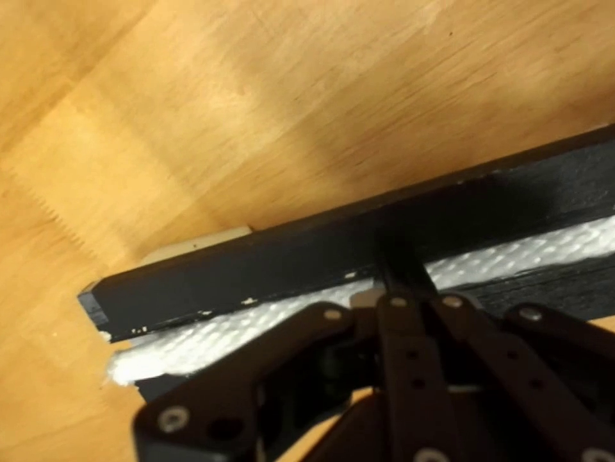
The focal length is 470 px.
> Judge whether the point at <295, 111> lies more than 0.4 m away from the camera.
No.
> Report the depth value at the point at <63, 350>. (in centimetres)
About 29.8 cm.
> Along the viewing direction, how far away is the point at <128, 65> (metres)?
About 0.220 m.
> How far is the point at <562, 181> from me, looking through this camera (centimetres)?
About 15.6 cm.
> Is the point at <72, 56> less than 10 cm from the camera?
No.
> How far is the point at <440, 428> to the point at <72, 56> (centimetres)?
About 22.8 cm.
